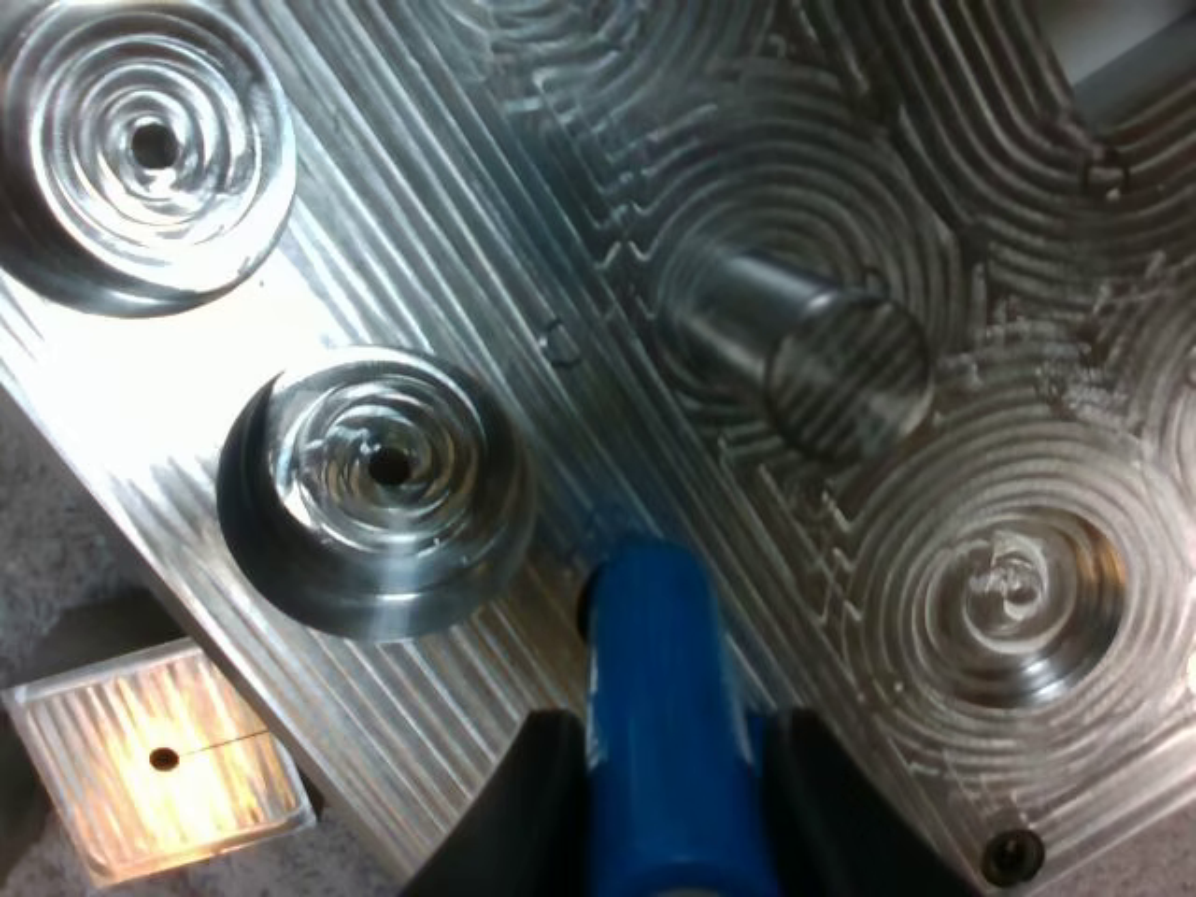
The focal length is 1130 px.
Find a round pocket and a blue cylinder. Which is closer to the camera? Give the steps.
Round pocket: pixel (374, 492), depth ≈ 15.6 cm
Blue cylinder: pixel (658, 720), depth ≈ 10.6 cm
Compare the depths: 10.6 < 15.6
Closer: blue cylinder
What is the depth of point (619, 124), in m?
0.141
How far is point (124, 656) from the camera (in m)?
0.183
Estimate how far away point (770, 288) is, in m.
0.127
